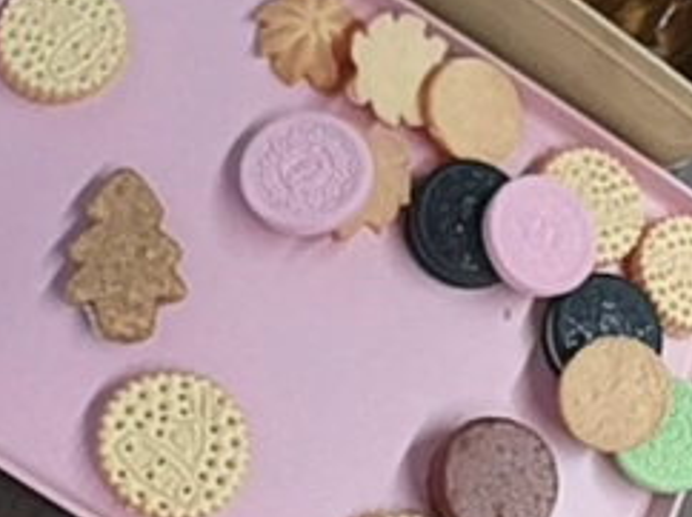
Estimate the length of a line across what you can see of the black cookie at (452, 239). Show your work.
Actual span ~ 4.5 cm
Opposite edges: (449, 283), (460, 161)
Span in the image = sqrt((460 - 449)**2 + (283 - 161)**2) = 122 px
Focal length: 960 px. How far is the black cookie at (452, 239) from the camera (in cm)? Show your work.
Depth = focal length * actual span / span in the image = 960 * 4.5 / 122 = 35.4 cm
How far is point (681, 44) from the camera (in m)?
0.392
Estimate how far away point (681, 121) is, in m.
0.361
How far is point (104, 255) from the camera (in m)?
0.290
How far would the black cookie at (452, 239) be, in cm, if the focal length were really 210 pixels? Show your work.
Depth = focal length * actual span / span in the image = 210 * 4.5 / 122 = 7.7 cm
